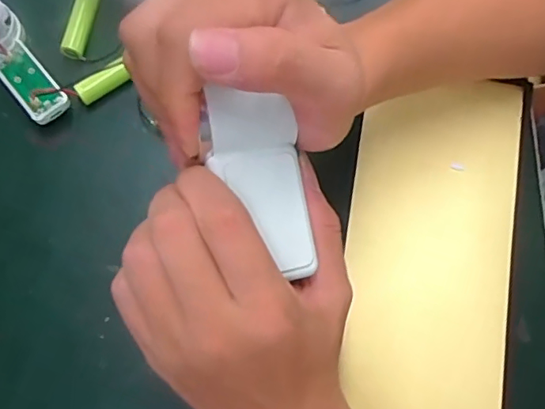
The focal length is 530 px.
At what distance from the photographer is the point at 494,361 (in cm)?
32.6

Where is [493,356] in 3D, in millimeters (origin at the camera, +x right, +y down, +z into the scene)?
(135, 93, 327)

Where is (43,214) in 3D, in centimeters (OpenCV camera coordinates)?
(-14.0, 0.6, 32.5)

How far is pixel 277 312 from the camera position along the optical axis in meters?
0.199

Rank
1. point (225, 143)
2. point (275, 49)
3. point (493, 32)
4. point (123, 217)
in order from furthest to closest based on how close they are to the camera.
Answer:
point (123, 217), point (493, 32), point (225, 143), point (275, 49)

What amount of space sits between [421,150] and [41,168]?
241 millimetres

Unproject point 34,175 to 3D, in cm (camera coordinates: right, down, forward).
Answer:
(-14.8, -1.8, 33.0)

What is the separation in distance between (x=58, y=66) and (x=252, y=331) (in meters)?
0.246

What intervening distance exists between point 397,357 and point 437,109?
159 mm

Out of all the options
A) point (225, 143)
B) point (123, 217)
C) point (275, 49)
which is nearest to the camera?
point (275, 49)

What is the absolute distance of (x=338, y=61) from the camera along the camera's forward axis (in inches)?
7.89

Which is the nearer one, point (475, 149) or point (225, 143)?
point (225, 143)

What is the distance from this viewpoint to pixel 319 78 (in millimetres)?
192

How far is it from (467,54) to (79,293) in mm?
258

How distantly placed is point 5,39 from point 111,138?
0.091 meters

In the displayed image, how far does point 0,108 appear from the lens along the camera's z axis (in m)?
0.337

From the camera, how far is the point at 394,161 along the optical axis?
13.61 inches

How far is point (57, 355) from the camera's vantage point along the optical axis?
0.304 meters

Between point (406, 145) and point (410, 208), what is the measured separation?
0.132 ft

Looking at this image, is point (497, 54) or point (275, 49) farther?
point (497, 54)

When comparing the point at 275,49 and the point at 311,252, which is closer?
the point at 275,49

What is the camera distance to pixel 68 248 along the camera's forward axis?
32.2 centimetres

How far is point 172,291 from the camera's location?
20.2cm
